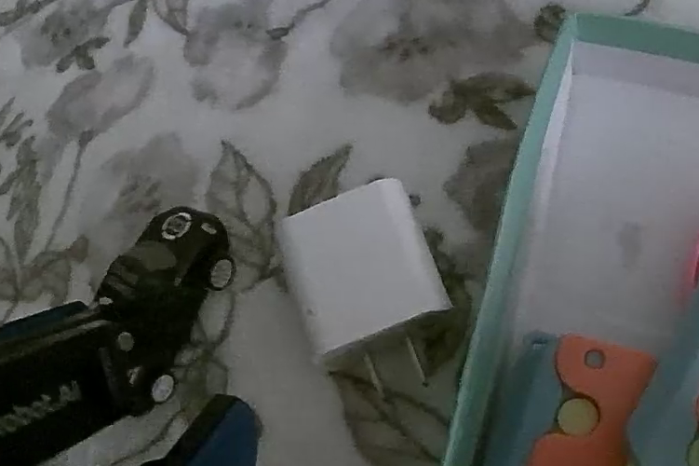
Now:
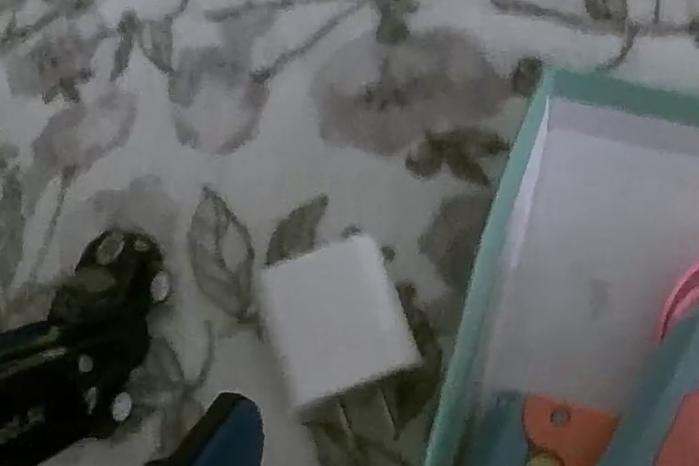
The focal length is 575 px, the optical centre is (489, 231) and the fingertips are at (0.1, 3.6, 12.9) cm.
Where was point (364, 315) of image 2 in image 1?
[390, 260]
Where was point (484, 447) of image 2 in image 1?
[517, 394]
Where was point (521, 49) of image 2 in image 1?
out of view
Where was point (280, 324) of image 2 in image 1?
[304, 273]
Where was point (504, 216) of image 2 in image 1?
[531, 159]
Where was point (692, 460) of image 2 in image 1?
out of view
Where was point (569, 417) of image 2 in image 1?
[604, 359]
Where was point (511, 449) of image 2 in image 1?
[545, 395]
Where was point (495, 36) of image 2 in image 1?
out of view
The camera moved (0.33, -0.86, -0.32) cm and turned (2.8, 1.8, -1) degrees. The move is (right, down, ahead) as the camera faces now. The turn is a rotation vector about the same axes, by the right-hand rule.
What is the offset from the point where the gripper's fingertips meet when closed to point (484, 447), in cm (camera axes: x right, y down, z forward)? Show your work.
Match in image 1: (517, 394)
Lens distortion: too large to triangulate
Depth by eye ≈ 14.4 cm
Right of the camera ≈ -0.1 cm
Down from the camera ≈ 5.7 cm
From the fingertips = (right, down, depth) − fingertips = (-0.1, 5.7, 14.4) − (0.1, 3.6, 12.9) = (-0.2, 2.1, 1.5) cm
Between the fingers? no
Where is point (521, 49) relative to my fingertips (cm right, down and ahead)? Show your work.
Match in image 1: out of view, so can't triangulate
Depth by eye ≈ 21.5 cm
Right of the camera ≈ 1.3 cm
Down from the camera ≈ -7.1 cm
From the fingertips = (right, down, depth) − fingertips = (1.3, -7.1, 21.5) − (0.1, 3.6, 12.9) = (1.2, -10.7, 8.6) cm
Between the fingers? no
